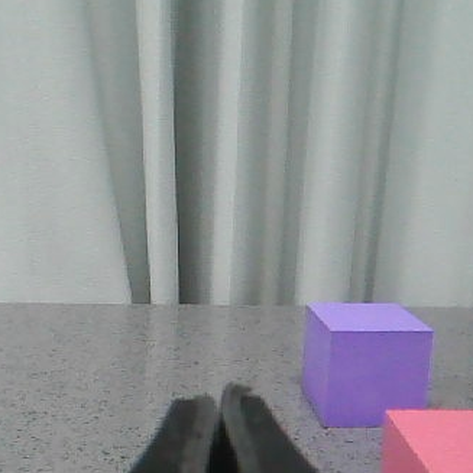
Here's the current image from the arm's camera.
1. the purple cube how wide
78 mm
